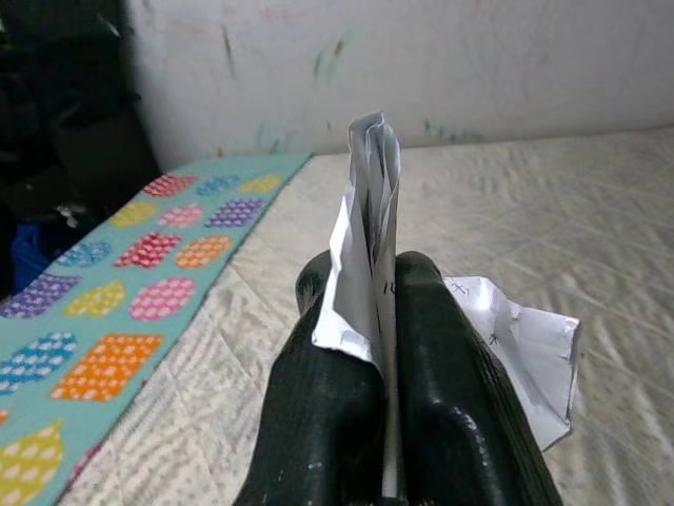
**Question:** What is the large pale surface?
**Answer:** A quilted, mattress-like surface.

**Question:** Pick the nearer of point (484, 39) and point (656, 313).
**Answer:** point (656, 313)

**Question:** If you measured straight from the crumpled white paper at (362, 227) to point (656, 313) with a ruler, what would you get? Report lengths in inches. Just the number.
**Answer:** 26.8

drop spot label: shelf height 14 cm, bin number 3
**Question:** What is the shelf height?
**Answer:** 14 cm

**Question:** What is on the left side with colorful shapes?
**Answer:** It is a teal cloth or mat with bright patterned shapes.

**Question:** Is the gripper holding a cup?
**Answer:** No, it is holding folded white paper.

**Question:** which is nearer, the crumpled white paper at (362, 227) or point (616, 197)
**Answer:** crumpled white paper at (362, 227)

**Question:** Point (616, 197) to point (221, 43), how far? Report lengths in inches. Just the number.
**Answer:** 44.6

